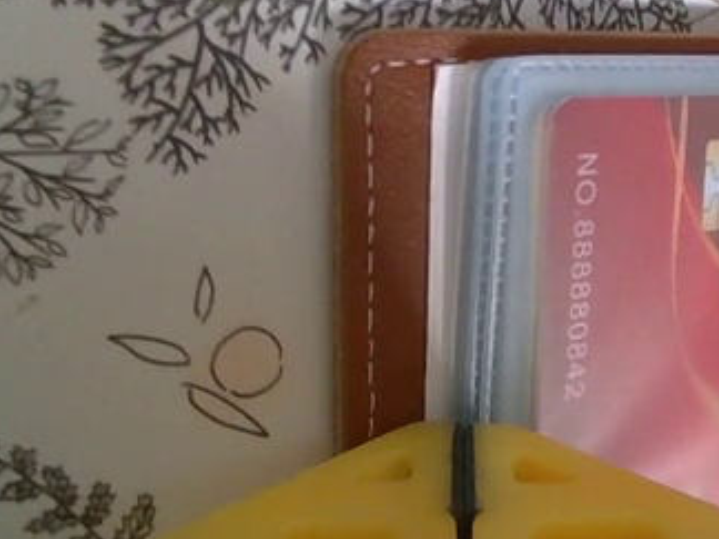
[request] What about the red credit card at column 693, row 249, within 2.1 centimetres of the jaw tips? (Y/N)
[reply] N
